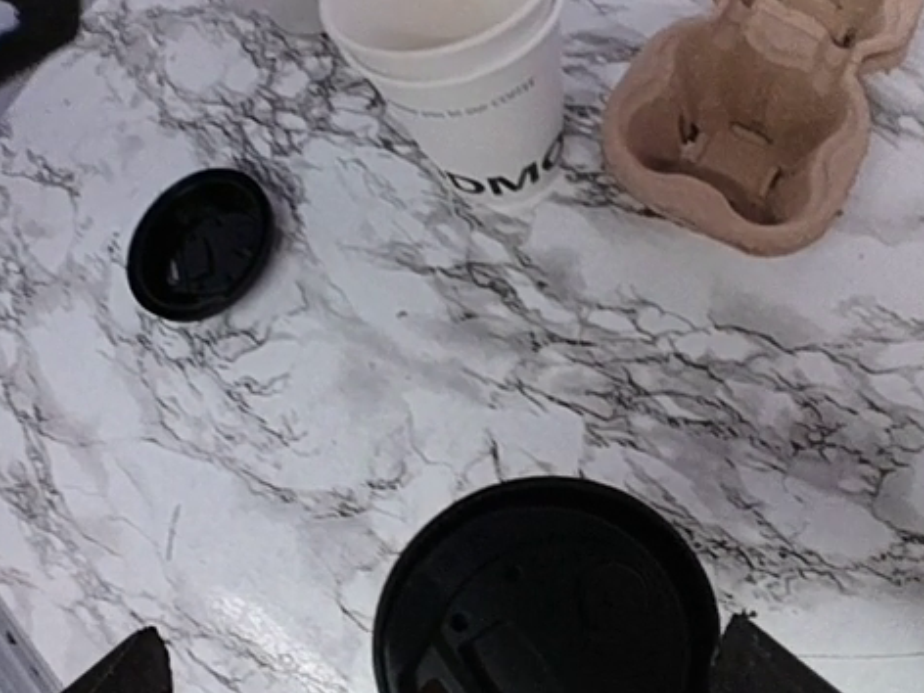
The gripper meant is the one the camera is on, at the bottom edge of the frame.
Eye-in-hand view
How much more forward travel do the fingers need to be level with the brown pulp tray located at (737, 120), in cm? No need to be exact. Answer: 24
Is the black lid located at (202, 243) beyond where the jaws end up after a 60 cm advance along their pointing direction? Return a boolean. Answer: False
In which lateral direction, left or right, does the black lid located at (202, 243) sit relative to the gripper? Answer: left
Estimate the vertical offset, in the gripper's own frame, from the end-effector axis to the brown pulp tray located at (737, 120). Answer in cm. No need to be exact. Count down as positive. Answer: -5
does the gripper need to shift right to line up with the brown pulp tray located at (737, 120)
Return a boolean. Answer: True
